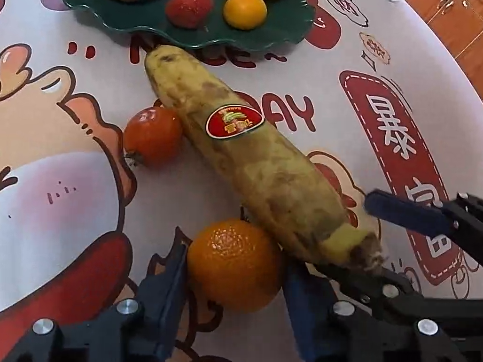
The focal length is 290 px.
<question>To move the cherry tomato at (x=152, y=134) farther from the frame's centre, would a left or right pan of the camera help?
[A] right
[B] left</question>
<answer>A</answer>
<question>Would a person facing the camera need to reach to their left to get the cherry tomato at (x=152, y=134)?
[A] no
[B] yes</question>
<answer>A</answer>
